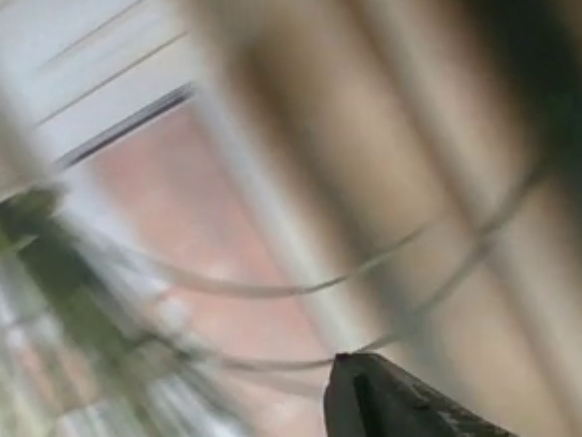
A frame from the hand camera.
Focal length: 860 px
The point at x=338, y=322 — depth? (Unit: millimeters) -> 236 mm or so.
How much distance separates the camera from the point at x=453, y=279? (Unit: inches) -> The point at x=453, y=279 sits about 8.9 in away.
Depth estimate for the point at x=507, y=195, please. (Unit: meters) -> 0.218 m from the camera.
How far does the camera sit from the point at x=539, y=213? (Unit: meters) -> It's roughly 0.218 m from the lens.
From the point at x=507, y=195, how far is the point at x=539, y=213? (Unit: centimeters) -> Just about 0.9 cm.
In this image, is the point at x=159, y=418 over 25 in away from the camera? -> no
